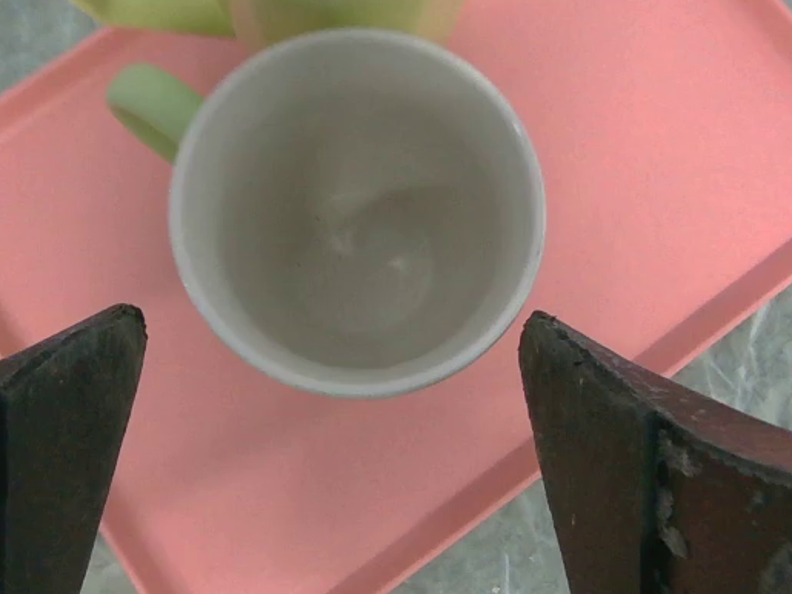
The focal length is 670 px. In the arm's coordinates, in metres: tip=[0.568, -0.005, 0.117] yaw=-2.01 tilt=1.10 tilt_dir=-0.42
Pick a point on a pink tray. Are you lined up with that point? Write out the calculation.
Pink tray: at (296, 494)
Where the gripper would land if lowered vertically: (344, 342)
Gap right in the picture ≈ -0.016 m
Gap up in the picture ≈ -0.052 m
Picture right, in the arm's axes = (cos(yaw), sin(yaw)) = (cos(-2.01), sin(-2.01)) = (-0.425, -0.905)
Picture up, in the arm's axes = (-sin(yaw), cos(yaw)) = (0.905, -0.425)
Move = gap right · picture right + gap up · picture up = -0.016 · (-0.425, -0.905) + (-0.052) · (0.905, -0.425) = (-0.040, 0.037) m
New position = tip + move = (0.568, -0.005) + (-0.040, 0.037) = (0.528, 0.032) m
Distance to move = √((-0.040)² + 0.037²) = 0.054 m
Lined up (within 0.02 m)? 0.054 ≥ 0.02, so no
